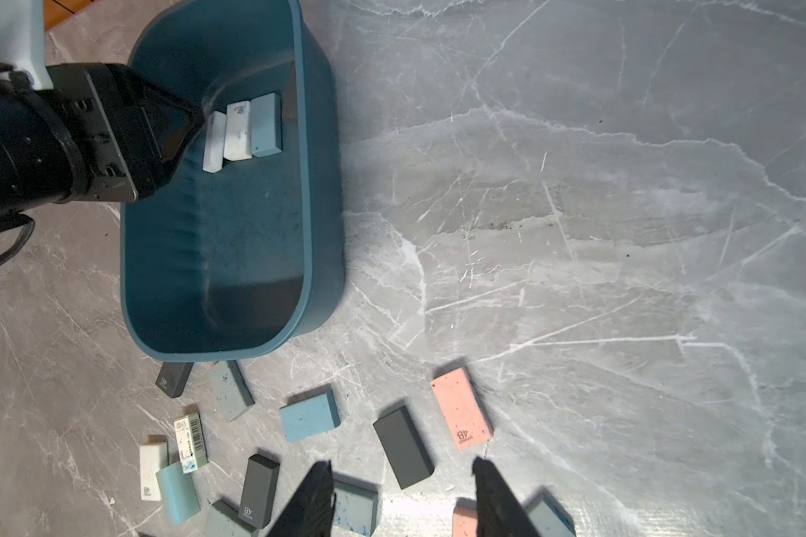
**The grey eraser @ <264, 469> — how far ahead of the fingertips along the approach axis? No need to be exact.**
12 centimetres from the fingertips.

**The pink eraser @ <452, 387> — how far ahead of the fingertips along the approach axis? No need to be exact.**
12 centimetres from the fingertips.

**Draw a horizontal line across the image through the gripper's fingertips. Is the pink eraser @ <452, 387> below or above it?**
The pink eraser @ <452, 387> appears above the gripper's fingertips in the image.

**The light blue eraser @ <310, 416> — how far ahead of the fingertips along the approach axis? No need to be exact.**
13 centimetres from the fingertips.

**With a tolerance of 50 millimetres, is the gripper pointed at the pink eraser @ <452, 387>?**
no

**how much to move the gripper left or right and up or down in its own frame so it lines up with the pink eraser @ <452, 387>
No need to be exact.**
Aligning the claw with the pink eraser @ <452, 387> in the end effector's frame takes 3 centimetres to the right and 8 centimetres down.

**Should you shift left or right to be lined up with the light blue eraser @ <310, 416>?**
My answer: left.

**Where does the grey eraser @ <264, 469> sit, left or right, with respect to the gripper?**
Pretty sure it's left.

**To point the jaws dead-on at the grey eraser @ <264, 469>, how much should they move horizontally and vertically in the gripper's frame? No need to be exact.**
The sideways and vertical offset from the gripper's axis to the grey eraser @ <264, 469> is 11 centimetres to the left and 16 centimetres down.

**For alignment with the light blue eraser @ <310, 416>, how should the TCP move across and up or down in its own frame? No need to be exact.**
It's 7 centimetres to the left and 12 centimetres down in the gripper's frame.

